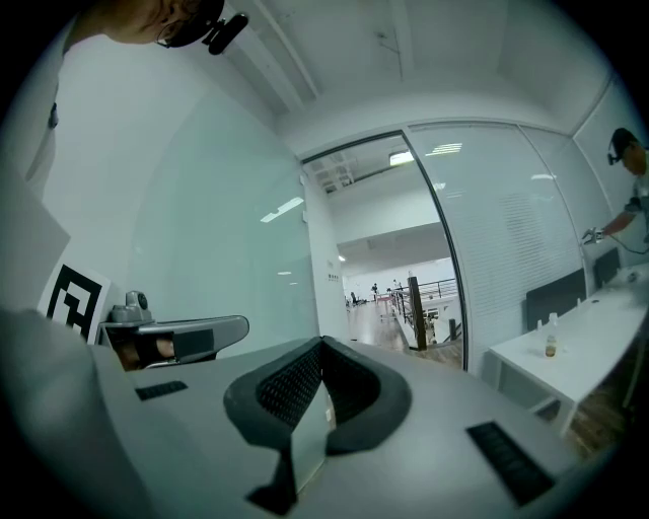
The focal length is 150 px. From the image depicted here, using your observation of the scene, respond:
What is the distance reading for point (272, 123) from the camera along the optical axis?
144.6cm

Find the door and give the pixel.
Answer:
(320,253)

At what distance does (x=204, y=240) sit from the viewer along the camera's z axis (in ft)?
1.87

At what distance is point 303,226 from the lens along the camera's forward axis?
4.033ft

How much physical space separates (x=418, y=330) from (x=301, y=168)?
285.5cm

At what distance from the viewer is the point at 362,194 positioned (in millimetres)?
2755

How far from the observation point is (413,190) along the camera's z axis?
94.66 inches

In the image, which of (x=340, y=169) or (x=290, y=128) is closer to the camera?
(x=290, y=128)

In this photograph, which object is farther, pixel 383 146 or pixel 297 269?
pixel 383 146

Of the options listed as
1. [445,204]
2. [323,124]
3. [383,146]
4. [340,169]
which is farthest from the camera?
[340,169]

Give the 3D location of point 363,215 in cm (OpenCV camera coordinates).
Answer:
(71.9, -82.4, 270.7)

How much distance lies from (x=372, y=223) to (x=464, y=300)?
2175 millimetres

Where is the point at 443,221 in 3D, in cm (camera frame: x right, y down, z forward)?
(70.6, -22.9, 75.8)

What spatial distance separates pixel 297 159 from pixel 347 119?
24.22 inches

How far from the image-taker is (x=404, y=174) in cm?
248.3

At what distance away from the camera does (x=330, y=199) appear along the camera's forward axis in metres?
3.00

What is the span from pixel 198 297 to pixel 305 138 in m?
1.56

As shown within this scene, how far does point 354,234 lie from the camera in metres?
2.73
